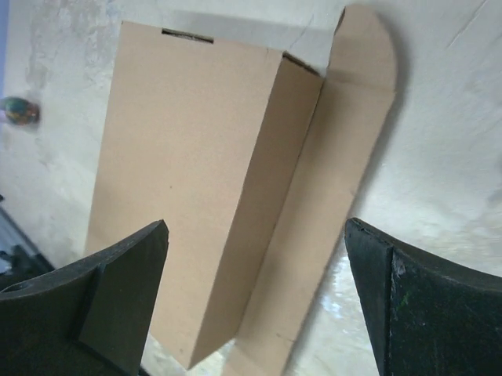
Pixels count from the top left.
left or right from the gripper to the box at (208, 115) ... left
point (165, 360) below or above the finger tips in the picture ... below
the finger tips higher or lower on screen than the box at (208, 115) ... lower
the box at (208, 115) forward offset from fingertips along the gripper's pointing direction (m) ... 0.105
